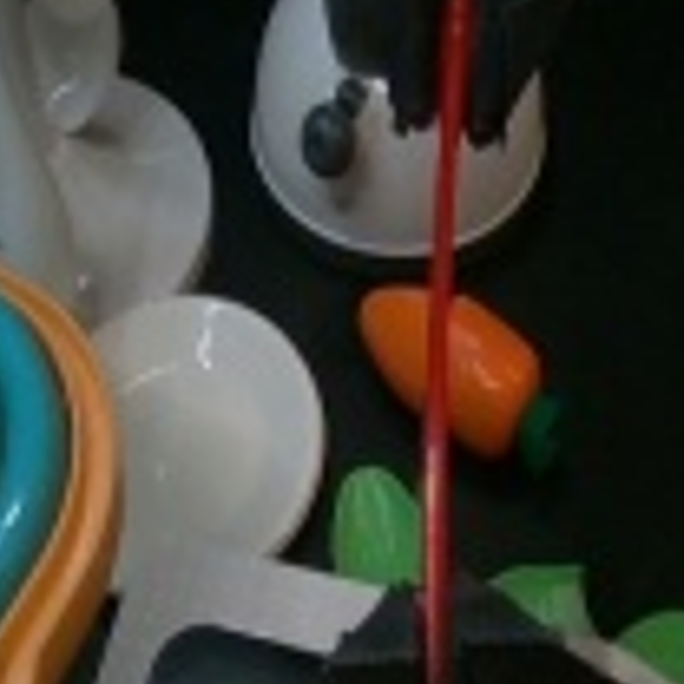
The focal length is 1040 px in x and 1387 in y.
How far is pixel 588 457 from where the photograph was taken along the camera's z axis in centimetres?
39.2

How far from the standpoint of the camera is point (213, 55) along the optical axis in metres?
0.538

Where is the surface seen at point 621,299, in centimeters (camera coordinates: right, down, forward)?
(11.9, -1.3, 43.6)

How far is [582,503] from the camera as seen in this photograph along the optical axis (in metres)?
0.379

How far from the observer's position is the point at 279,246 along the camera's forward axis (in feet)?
1.506

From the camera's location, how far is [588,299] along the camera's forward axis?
0.437 m

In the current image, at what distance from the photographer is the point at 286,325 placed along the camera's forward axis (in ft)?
1.423

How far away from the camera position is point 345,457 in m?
0.396

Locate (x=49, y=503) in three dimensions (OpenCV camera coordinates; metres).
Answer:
(-0.060, 0.025, 0.217)

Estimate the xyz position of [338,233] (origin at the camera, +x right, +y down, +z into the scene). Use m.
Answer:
(-0.001, -0.034, 0.438)

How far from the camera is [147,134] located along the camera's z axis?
0.464 metres

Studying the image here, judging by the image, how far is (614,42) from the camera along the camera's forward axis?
537mm
